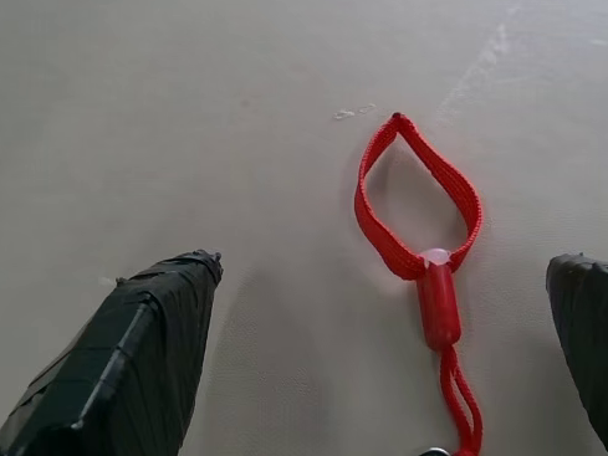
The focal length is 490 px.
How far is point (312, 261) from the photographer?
4.75 inches

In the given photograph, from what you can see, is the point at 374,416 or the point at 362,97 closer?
the point at 374,416

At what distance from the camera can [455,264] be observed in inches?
4.40

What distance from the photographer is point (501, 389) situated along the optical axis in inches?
3.74

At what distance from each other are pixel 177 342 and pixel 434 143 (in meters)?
0.09

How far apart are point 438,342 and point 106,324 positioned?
6.6 centimetres

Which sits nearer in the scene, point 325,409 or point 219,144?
point 325,409

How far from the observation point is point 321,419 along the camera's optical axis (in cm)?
10.1

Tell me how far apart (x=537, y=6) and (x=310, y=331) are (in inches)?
5.35

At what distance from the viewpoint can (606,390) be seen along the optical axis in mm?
75

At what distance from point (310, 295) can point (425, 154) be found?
4.9cm

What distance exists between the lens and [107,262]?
128mm

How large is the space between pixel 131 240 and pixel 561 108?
0.12m

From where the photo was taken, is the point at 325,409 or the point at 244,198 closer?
the point at 325,409

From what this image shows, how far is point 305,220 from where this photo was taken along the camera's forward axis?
128 millimetres

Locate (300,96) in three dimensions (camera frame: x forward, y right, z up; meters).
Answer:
(0.152, -0.001, 0.041)

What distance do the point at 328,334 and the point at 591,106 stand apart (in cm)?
10.0

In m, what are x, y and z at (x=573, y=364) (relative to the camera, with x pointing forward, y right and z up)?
(0.083, 0.047, -0.024)

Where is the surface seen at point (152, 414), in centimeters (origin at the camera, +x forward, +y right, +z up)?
(6.8, -2.1, -2.6)

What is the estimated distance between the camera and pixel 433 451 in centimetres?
9.3

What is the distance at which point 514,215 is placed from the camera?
0.386 feet
